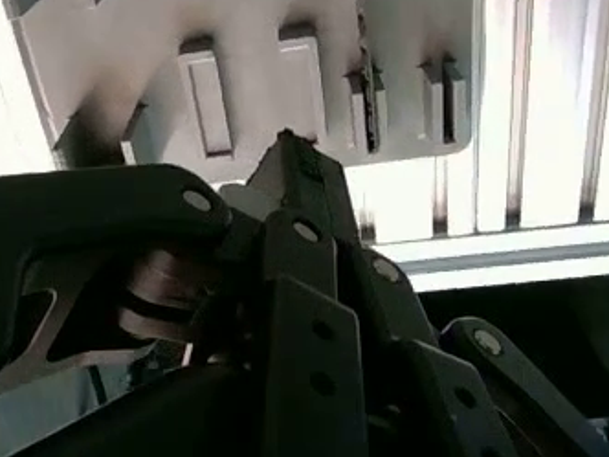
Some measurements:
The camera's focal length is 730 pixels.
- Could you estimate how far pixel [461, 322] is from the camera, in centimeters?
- Around 12.5 centimeters.
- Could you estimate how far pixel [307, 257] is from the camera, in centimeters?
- Around 11.9 centimeters.
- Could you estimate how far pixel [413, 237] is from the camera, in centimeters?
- Around 41.2 centimeters.
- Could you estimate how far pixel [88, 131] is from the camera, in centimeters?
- Around 36.3 centimeters.
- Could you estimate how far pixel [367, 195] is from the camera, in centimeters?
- Around 39.7 centimeters.
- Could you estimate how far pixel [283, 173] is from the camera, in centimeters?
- Around 15.2 centimeters.
